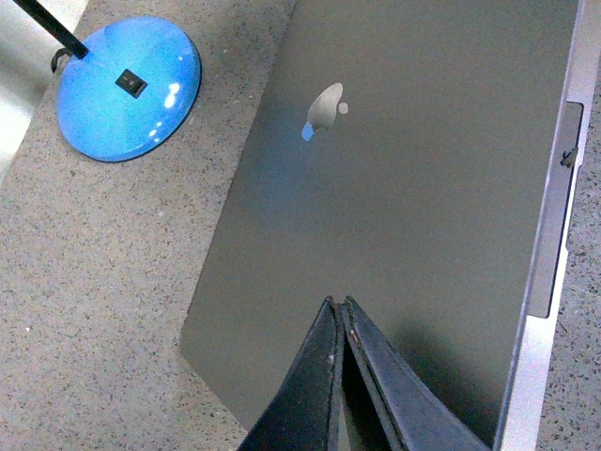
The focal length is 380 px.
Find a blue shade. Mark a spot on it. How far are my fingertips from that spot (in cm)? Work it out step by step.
Where the fingertips would meet: pixel (333, 310), depth ≈ 10.2 cm
Blue shade: pixel (111, 126), depth ≈ 30.3 cm
Forward = object depth - fingertip depth = 30.3 - 10.2 = 20.1 cm
Right of the fingertips ≈ -16.3 cm
Down from the fingertips ≈ -10.7 cm
Straight-line distance = sqrt(forward^2 + right^2 + down^2) = sqrt(20.1^2 + (-16.3)^2 + (-10.7)^2) = 28.0 cm
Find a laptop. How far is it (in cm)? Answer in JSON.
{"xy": [433, 240], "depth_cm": 12.0}
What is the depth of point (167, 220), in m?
0.29
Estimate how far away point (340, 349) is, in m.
0.08
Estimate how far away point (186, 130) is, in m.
0.31
